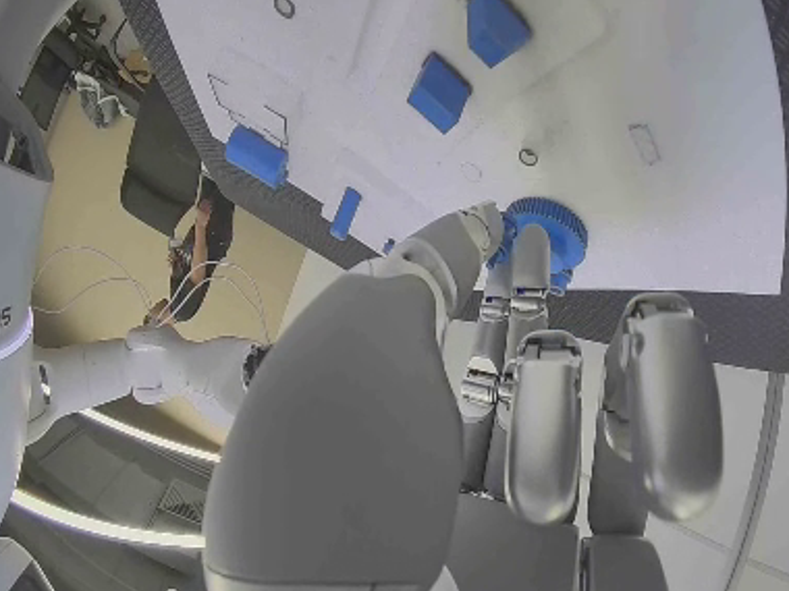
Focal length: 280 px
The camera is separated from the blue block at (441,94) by 3.9 inches.
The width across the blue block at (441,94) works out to 0.8 inches.
